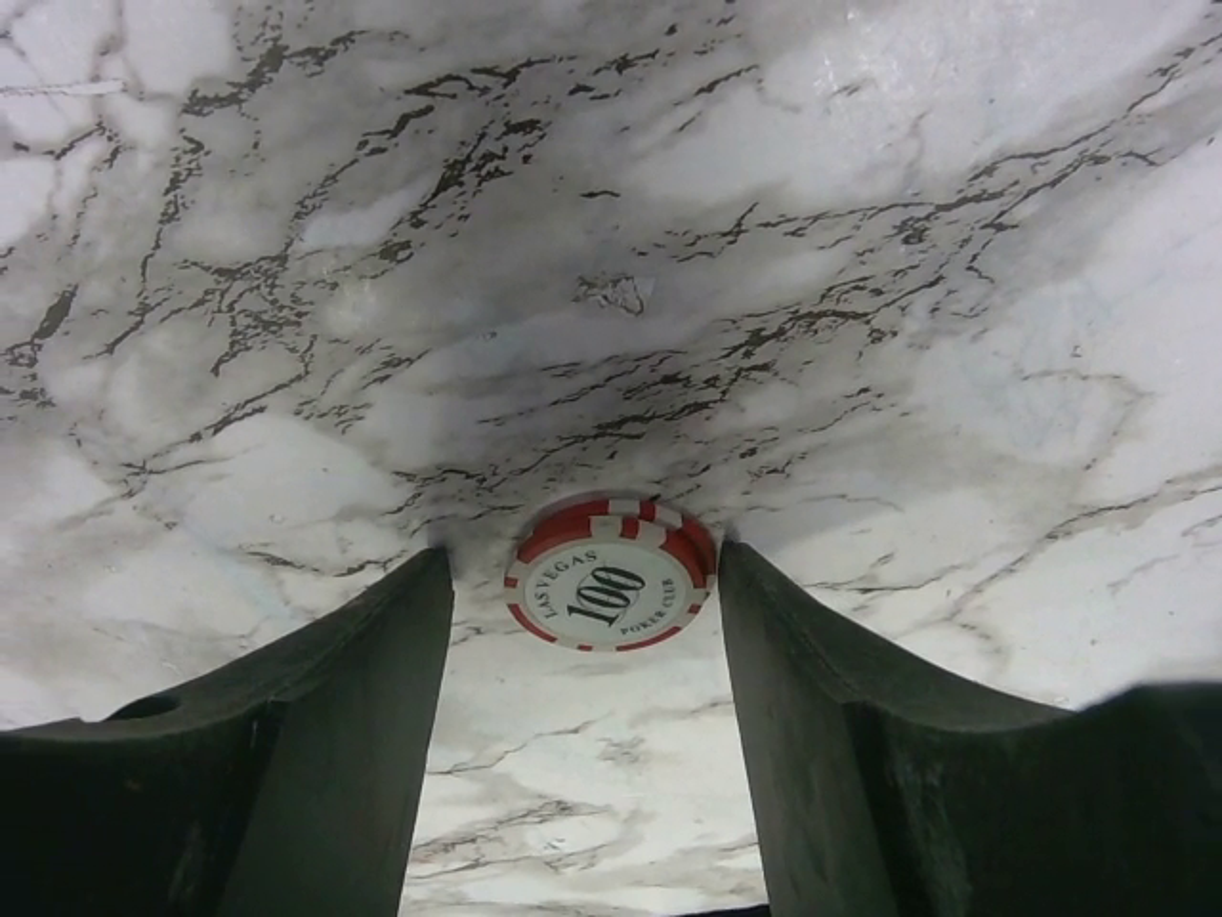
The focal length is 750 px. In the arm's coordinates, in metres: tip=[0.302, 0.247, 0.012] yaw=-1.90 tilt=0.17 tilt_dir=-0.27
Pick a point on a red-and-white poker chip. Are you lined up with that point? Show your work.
Red-and-white poker chip: at (613, 583)
Spot straight below the gripper: (585, 561)
Gap right in the image ≈ 0.006 m
Gap up in the image ≈ 0.001 m
Image right, in the arm's axes = (cos(yaw), sin(yaw)) = (cos(-1.90), sin(-1.90)) = (-0.323, -0.946)
Image up, in the arm's axes = (-sin(yaw), cos(yaw)) = (0.946, -0.323)
Move = gap right * image right + gap up * image up = 0.006 * (-0.323, -0.946) + 0.001 * (0.946, -0.323) = (-0.001, -0.006) m
New position = tip + move = (0.302, 0.247) + (-0.001, -0.006) = (0.301, 0.241) m
Distance to move = sqrt((-0.001)^2 + (-0.006)^2) = 0.006 m
Lined up (within 0.02 m)? 0.006 < 0.02, so yes
